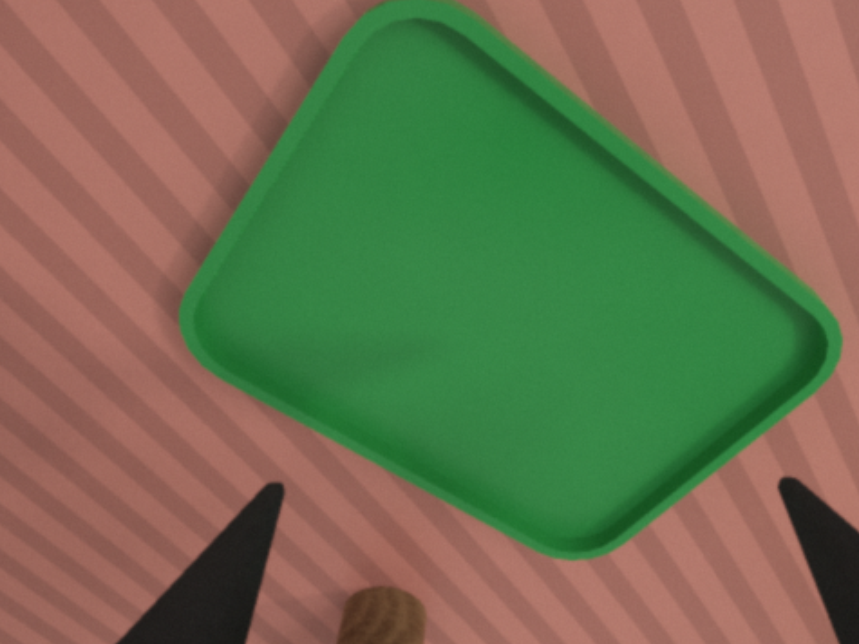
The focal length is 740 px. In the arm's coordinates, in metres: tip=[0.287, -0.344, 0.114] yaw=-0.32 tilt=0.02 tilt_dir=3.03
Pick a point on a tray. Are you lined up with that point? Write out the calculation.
Tray: pixel (500, 292)
Where the gripper would land: (523, 310)
Gap right in the image ≈ -0.006 m
Gap up in the image ≈ 0.006 m
Image right, in the arm's axes = (cos(yaw), sin(yaw)) = (cos(-0.32), sin(-0.32)) = (0.949, -0.315)
Image up, in the arm's axes = (-sin(yaw), cos(yaw)) = (0.315, 0.949)
Move = gap right × image right + gap up × image up = -0.006 × (0.949, -0.315) + 0.006 × (0.315, 0.949) = (-0.004, 0.008) m
New position = tip + move = (0.287, -0.344) + (-0.004, 0.008) = (0.283, -0.336) m
Length of the move = √((-0.004)² + 0.008²) = 0.009 m
Lined up (within 0.02 m)? 0.009 < 0.02, so yes
